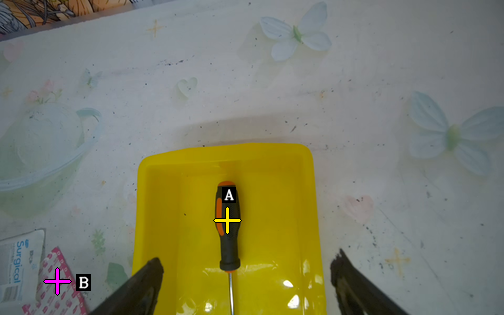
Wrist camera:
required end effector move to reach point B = Left 11.0 inches; down 6.8 inches; forward 4.0 inches
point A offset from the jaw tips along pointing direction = 3.7 inches
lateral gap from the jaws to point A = Left 0.8 inches
